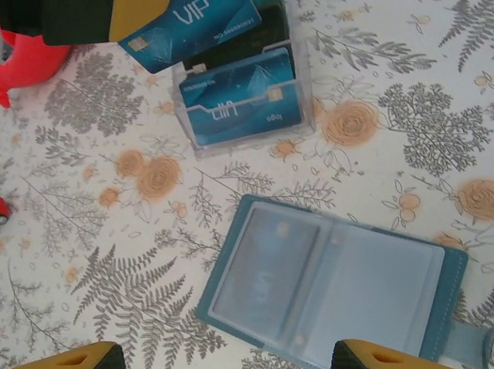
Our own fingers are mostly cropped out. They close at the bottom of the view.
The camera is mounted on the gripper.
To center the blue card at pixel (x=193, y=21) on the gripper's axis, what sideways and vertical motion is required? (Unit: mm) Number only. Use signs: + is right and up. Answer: (-21, 84)
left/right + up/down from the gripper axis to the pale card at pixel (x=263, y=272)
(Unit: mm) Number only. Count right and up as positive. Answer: (26, -77)
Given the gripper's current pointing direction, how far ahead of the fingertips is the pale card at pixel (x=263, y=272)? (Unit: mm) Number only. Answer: 155
